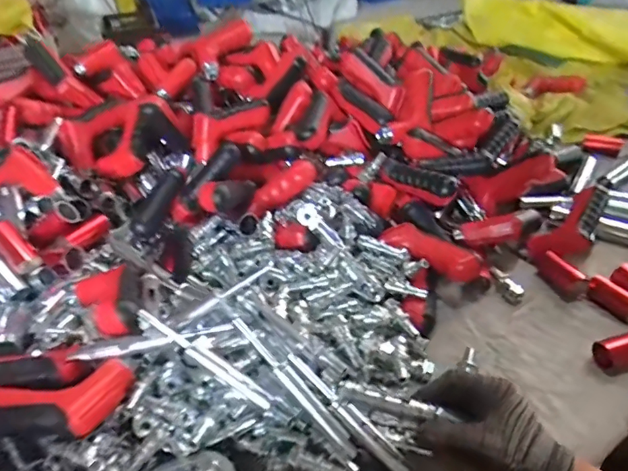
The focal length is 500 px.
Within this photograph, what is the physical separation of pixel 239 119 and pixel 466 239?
0.382 m

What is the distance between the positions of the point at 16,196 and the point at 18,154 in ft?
0.180

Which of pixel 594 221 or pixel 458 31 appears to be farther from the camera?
pixel 458 31

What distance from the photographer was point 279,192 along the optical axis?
0.685 meters

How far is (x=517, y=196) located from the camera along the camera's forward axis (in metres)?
0.749

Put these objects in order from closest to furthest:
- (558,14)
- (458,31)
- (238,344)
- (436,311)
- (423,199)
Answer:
1. (238,344)
2. (436,311)
3. (423,199)
4. (558,14)
5. (458,31)

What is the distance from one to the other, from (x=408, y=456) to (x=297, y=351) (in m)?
0.132

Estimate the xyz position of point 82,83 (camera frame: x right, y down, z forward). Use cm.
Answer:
(-36.5, -24.0, 79.0)

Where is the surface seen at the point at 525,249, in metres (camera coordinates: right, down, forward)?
(0.285, 0.019, 0.674)

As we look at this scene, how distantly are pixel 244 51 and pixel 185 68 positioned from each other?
143 millimetres

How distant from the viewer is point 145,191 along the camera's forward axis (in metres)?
0.754

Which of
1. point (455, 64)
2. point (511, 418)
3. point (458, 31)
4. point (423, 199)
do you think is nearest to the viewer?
point (511, 418)

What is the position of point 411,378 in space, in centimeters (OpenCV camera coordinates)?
(10.0, 14.8, 51.6)

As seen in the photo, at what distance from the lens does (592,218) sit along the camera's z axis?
69.1cm

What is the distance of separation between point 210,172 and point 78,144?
0.220 meters

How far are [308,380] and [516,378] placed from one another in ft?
0.737

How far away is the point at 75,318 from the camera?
547 mm

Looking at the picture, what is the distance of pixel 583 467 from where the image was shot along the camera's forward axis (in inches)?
15.30

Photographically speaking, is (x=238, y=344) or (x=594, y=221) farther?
(x=594, y=221)

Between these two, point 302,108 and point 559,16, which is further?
point 559,16

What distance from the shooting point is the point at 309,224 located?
592mm

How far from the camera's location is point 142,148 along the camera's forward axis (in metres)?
0.756

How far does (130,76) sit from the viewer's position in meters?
0.826
